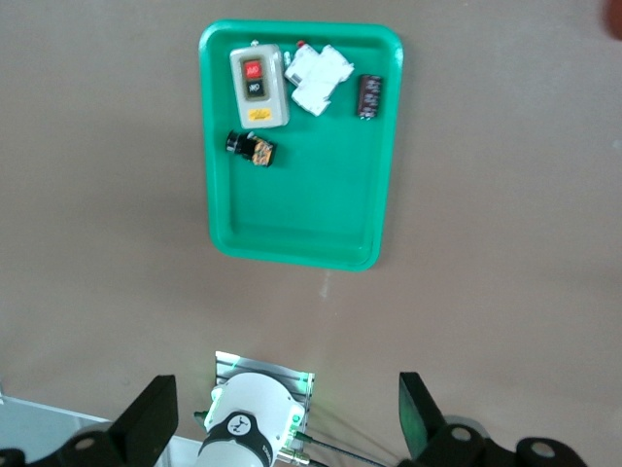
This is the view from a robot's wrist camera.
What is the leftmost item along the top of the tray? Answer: A grey switch box with two buttons
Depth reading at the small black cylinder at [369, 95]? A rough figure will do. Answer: 48 cm.
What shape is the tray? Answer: Rectangle with rounded corners
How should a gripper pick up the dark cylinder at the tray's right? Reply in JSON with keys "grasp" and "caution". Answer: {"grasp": "close the fingers across its narrow sides, near the middle", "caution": "avoid bumping the tray's right wall"}
